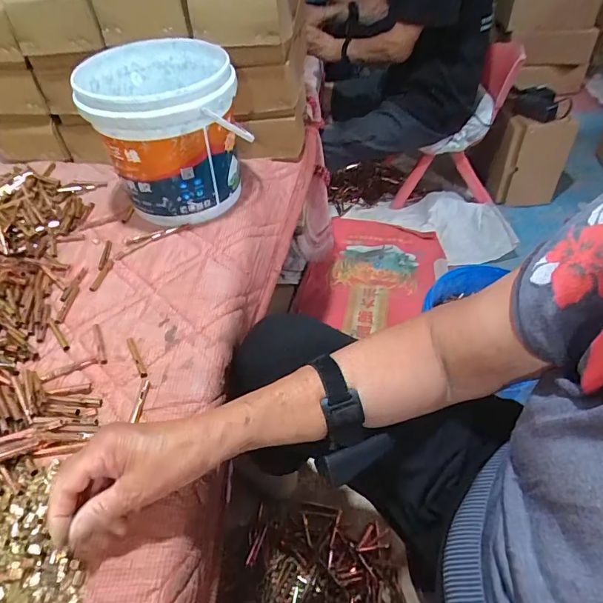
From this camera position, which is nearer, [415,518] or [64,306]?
[415,518]

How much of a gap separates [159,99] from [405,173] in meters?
1.279

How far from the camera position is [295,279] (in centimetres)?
123.9

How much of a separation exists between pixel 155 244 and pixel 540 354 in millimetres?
504

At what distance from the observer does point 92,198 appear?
0.694m

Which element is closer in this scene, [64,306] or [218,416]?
[218,416]

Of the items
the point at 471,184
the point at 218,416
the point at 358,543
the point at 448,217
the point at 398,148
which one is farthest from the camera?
the point at 471,184

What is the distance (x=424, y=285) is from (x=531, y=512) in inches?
37.61

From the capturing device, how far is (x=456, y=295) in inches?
36.49

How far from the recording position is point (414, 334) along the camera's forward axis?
0.409 meters

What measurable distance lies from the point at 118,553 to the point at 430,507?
0.300 meters

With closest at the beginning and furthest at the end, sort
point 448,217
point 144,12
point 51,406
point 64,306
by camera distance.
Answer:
point 51,406 → point 64,306 → point 144,12 → point 448,217

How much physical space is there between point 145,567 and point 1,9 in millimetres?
747

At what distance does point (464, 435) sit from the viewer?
43.4 centimetres

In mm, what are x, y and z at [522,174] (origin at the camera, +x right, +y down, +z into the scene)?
(757, -435, 1444)

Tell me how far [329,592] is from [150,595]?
460 mm

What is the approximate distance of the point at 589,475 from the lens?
0.270 meters

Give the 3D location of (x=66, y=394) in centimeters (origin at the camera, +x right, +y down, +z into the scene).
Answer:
(-24.6, 9.7, 44.1)

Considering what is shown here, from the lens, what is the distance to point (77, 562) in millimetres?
335

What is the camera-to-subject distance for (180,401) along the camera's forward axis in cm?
43.4

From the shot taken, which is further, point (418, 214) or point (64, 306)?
point (418, 214)

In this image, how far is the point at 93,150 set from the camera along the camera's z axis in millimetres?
753

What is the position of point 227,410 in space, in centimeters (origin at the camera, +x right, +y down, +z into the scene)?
(-6.4, 9.3, 36.1)
